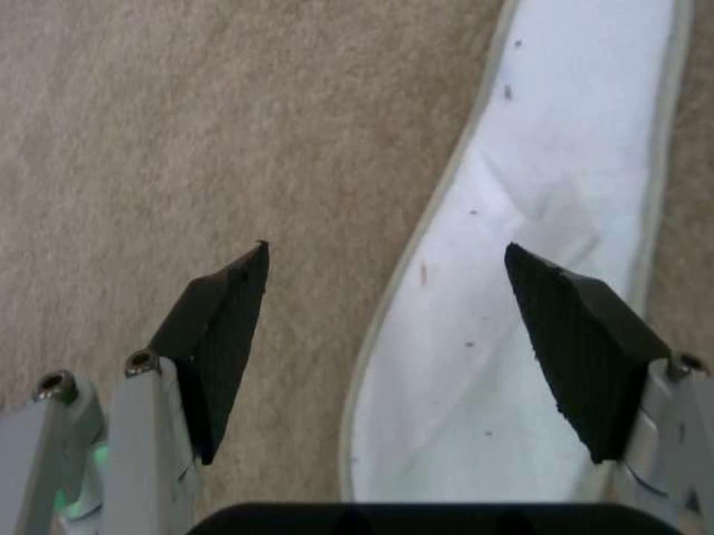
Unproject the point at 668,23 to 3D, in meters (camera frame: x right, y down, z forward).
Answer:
(0.142, -0.083, 0.164)

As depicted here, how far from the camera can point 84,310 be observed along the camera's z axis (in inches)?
11.63

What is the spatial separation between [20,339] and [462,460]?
1.240 ft

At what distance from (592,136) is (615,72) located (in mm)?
25

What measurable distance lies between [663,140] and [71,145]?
473 millimetres

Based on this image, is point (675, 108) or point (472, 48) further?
point (472, 48)

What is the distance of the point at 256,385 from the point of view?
0.726ft

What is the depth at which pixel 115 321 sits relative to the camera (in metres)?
0.280

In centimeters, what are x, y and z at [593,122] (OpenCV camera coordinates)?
(11.1, -5.1, 16.8)

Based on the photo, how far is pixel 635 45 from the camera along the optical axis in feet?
0.544

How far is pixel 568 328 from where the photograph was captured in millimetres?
97

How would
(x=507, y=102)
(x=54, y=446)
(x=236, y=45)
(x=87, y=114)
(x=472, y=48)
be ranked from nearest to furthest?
1. (x=54, y=446)
2. (x=507, y=102)
3. (x=472, y=48)
4. (x=236, y=45)
5. (x=87, y=114)

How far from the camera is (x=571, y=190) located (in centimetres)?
16.1

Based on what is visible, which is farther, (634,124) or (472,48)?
(472,48)

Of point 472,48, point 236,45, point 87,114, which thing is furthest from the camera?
point 87,114

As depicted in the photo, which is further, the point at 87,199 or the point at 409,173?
the point at 87,199

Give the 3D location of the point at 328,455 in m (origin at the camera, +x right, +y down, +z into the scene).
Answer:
(-0.015, 0.077, 0.195)

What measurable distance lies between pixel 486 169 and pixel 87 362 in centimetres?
30.7

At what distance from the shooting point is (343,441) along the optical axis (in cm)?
19.2

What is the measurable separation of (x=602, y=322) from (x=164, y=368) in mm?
101

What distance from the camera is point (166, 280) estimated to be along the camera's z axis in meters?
0.270

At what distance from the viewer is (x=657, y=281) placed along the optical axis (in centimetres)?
16.1

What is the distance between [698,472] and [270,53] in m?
0.300
